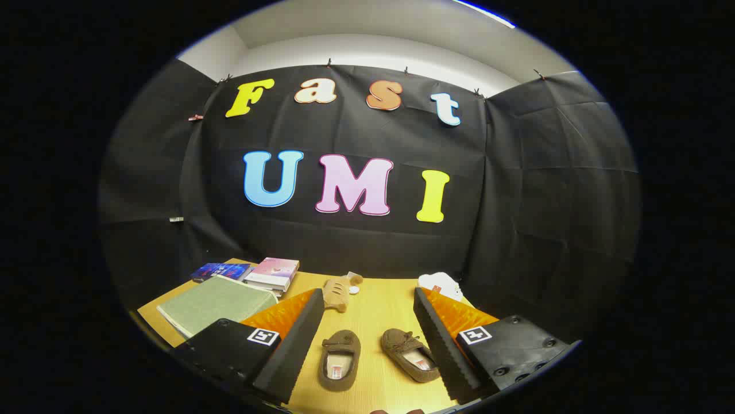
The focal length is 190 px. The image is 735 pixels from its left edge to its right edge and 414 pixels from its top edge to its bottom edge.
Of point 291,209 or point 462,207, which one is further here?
point 462,207

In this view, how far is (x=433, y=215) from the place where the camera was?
3.145 feet

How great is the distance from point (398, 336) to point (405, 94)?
1.246 metres

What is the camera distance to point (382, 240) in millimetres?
932

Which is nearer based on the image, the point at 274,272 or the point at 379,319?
the point at 379,319

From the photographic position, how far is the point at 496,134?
0.867 meters

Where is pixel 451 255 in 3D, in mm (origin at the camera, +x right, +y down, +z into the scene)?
(456, 273, 1004)

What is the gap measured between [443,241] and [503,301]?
1.827ft

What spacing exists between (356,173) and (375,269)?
0.568 m

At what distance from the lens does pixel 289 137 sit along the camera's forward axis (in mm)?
816

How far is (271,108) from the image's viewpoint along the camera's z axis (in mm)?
781

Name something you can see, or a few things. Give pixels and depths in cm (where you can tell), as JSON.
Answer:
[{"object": "wooden table", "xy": [378, 310], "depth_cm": 57.3}, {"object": "tan plush toy", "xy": [339, 290], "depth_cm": 59.7}, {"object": "flat grey-green box", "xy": [215, 303]}, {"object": "dark blue book", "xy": [220, 271], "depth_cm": 56.3}]

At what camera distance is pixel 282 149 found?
0.818 m

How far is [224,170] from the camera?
784 millimetres

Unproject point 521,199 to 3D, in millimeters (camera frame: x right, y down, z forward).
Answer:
(776, -92, 761)

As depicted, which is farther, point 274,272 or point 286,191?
point 286,191

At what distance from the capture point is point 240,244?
2.892 ft

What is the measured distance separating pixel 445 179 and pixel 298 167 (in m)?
0.759
